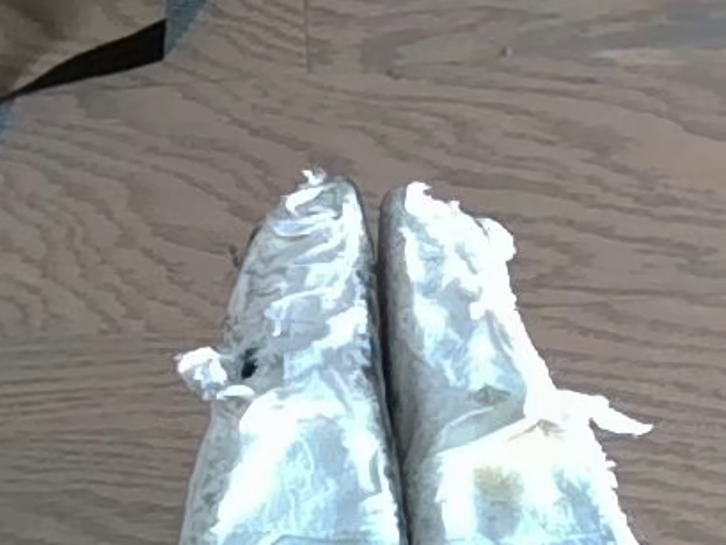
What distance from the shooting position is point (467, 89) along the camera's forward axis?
592mm

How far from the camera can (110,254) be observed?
23.14 inches

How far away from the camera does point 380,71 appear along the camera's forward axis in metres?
0.593

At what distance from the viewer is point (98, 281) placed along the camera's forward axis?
1.926 feet

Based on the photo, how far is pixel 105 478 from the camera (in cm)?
58.2

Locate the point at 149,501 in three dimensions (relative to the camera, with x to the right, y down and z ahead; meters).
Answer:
(-0.110, 0.118, 0.581)

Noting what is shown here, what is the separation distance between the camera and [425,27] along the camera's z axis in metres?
0.594

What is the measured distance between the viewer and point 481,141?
59.0 cm

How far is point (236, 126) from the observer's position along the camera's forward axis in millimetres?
591

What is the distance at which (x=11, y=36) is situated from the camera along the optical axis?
593 millimetres
